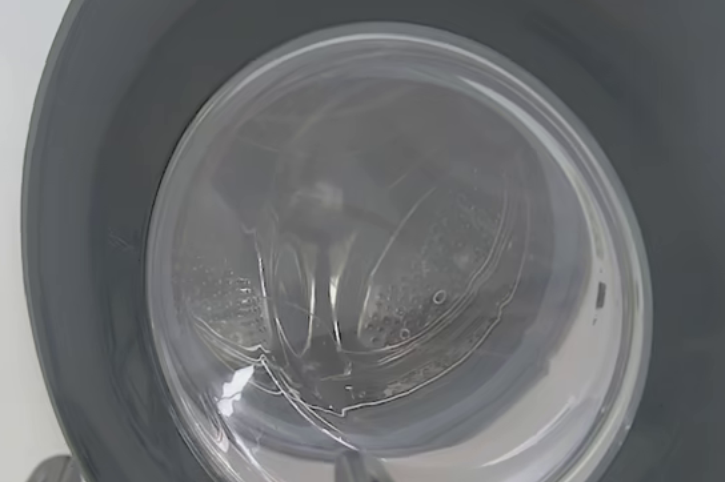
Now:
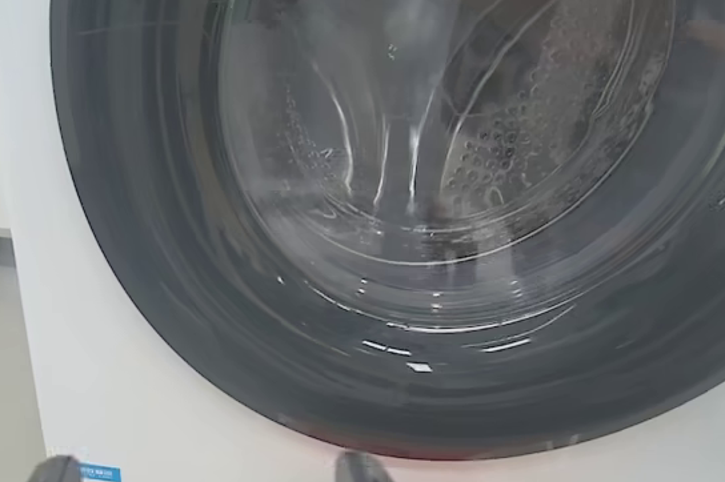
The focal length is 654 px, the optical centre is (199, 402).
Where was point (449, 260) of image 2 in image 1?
[361, 397]
